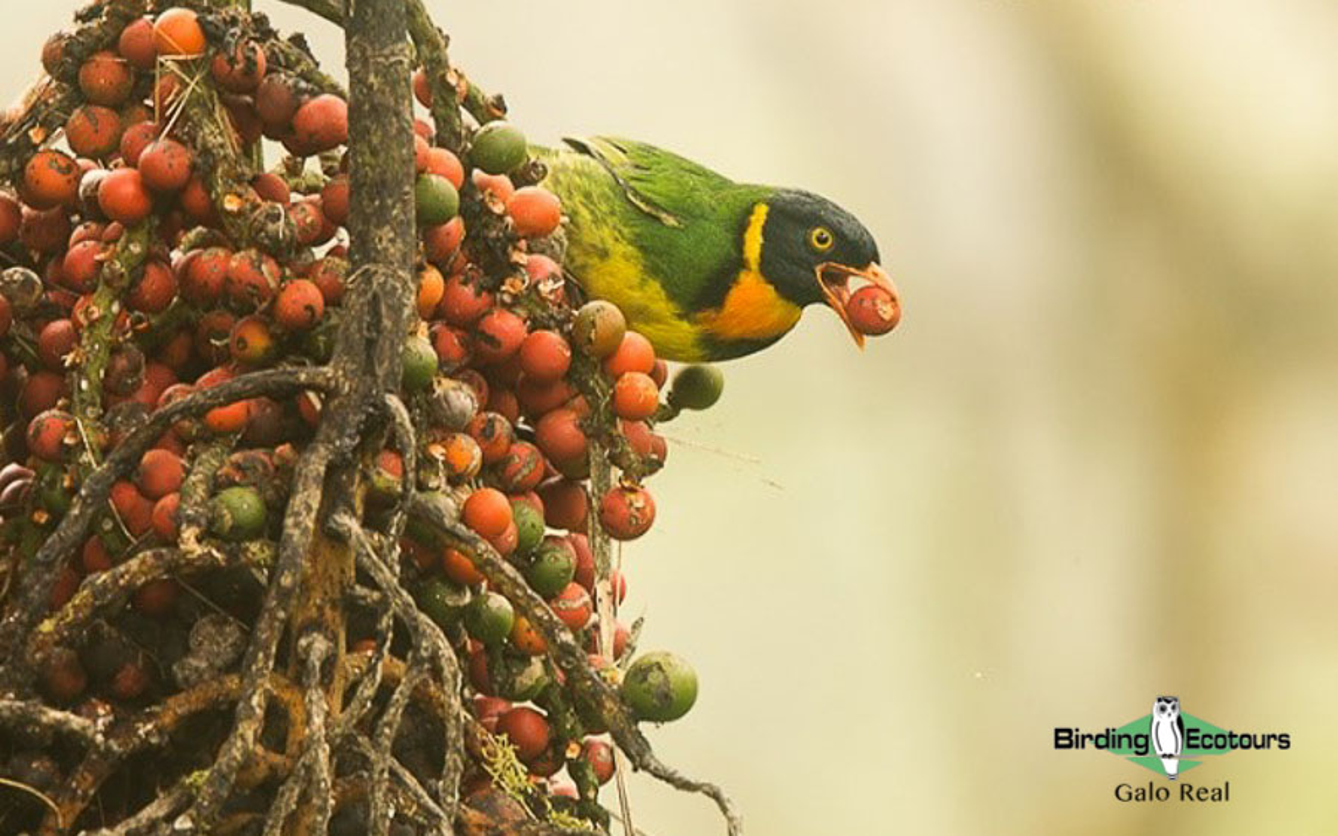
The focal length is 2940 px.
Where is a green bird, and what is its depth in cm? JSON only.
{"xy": [703, 247], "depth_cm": 91.5}
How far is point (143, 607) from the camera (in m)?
0.741
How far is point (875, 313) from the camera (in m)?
0.860
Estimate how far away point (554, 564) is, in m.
0.773
